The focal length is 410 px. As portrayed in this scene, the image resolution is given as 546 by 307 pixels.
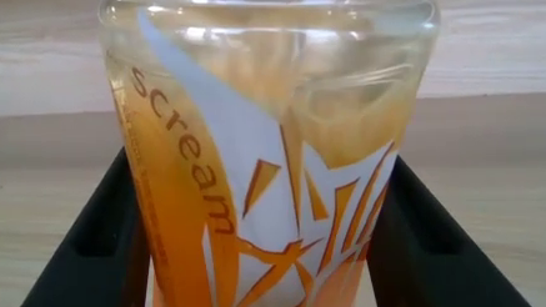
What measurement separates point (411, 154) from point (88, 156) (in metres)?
0.289

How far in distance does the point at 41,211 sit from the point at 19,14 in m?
0.267

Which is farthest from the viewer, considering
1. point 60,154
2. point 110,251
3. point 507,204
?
point 60,154

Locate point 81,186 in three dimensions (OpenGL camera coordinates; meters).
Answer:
(-0.160, -0.028, -0.326)

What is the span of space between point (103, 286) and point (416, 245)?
6.1 cm

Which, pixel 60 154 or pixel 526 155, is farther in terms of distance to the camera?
pixel 60 154

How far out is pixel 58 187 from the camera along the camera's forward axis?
326 mm

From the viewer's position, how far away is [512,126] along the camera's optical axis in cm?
36.8

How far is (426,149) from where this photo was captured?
342 mm

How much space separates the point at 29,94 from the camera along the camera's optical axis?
18.81 inches

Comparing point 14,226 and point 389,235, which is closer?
point 389,235

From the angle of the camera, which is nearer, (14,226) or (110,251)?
(110,251)

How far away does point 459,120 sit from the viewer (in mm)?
383

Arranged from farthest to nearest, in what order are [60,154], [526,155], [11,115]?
[11,115], [60,154], [526,155]

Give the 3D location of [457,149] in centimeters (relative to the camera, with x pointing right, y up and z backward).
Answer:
(14.4, 0.4, -34.0)

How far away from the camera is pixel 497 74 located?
41.4 cm

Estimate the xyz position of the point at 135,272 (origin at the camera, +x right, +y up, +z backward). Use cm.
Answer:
(-2.8, -2.4, -8.0)

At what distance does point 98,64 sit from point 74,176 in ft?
0.560

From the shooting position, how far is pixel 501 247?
242 millimetres

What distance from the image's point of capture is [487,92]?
1.392 ft

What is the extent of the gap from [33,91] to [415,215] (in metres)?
0.514

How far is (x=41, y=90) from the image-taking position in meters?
0.475
